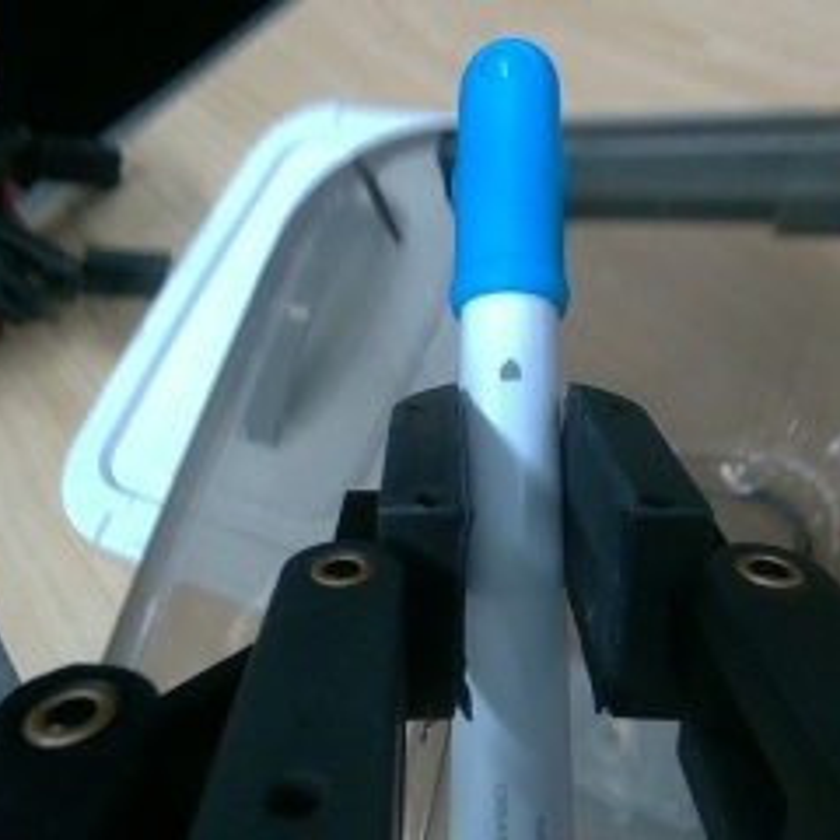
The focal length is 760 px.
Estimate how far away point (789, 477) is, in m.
0.25
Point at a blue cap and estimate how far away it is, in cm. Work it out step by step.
Position in the image: (512, 166)
Endpoints: (453, 176), (565, 176)
Size in the image = 565 - 453 = 112 px
True size ≈ 2.0 cm
Depth = focal length × true size / size in the image = 760 × 2.0 / 112 = 13.6 cm
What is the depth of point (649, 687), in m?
0.08
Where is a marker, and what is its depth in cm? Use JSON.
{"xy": [512, 743], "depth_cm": 9.3}
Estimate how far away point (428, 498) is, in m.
0.08
